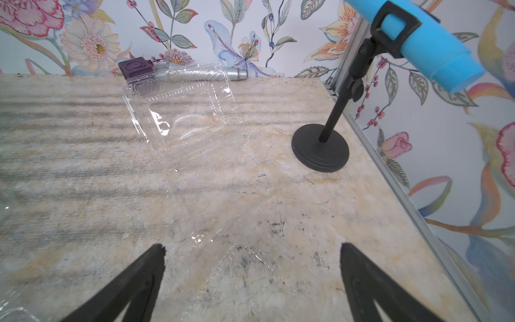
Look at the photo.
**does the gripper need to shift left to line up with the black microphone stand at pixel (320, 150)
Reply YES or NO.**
NO

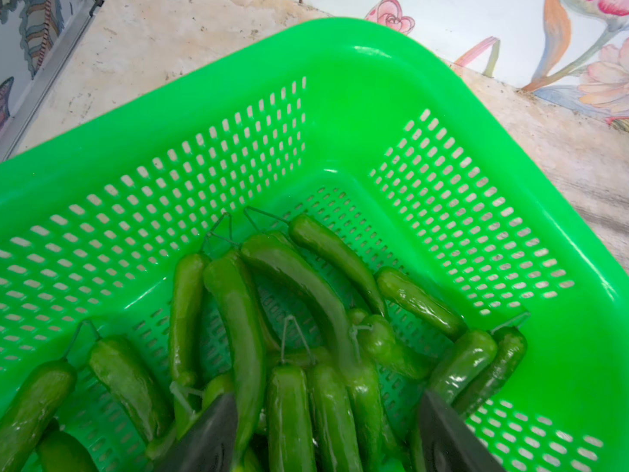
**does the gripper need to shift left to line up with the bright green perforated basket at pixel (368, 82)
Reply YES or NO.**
NO

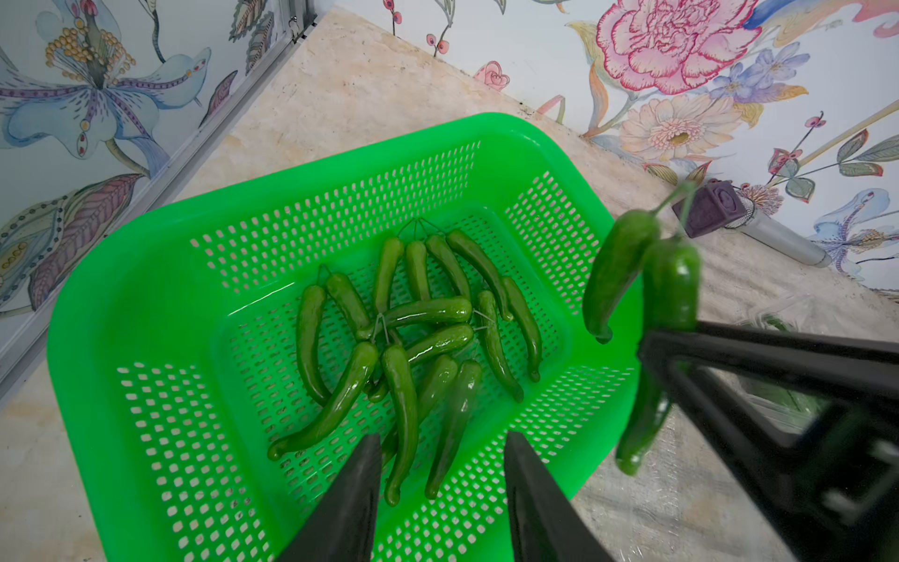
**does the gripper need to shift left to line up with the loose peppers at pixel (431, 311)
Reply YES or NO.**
YES

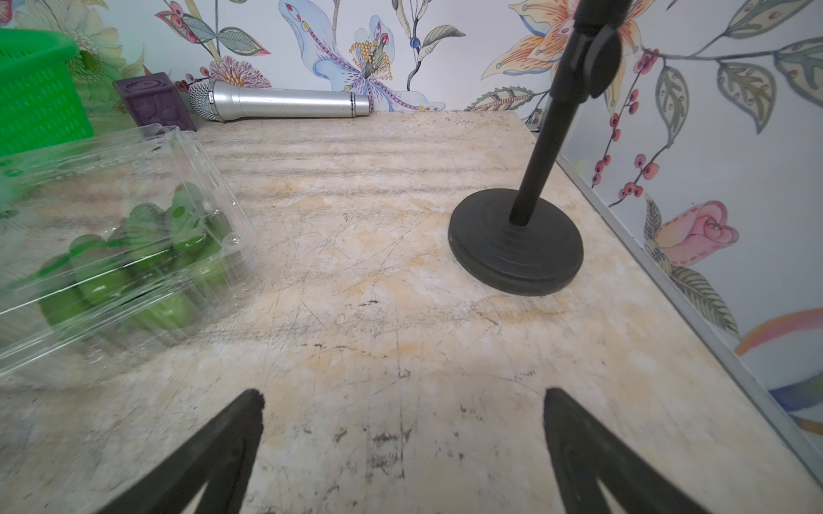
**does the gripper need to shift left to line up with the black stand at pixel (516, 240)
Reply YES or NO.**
NO

